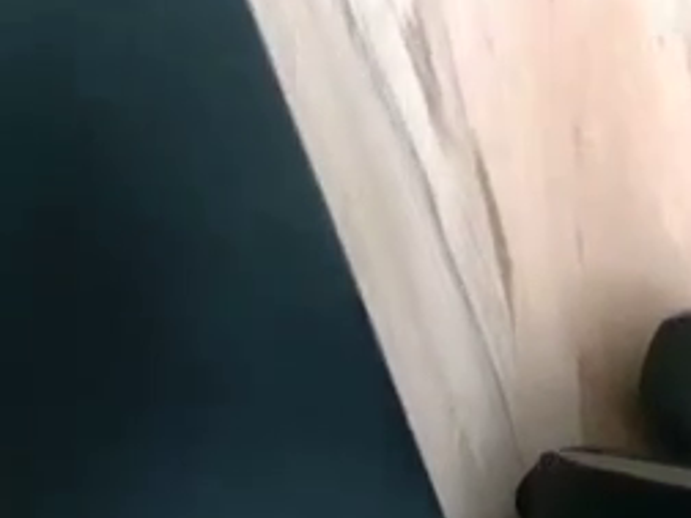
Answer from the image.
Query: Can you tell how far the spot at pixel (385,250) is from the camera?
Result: 155 millimeters.
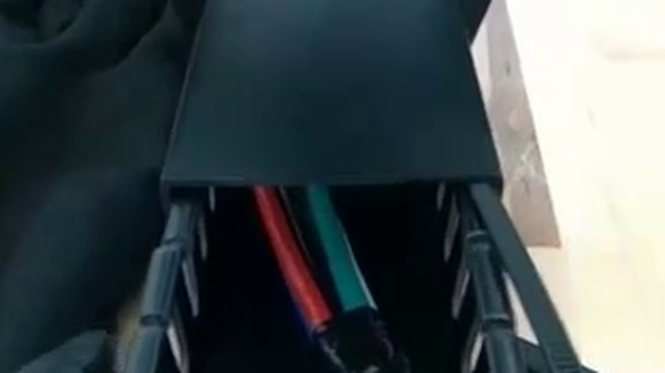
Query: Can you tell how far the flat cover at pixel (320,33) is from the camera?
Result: 137 millimeters.
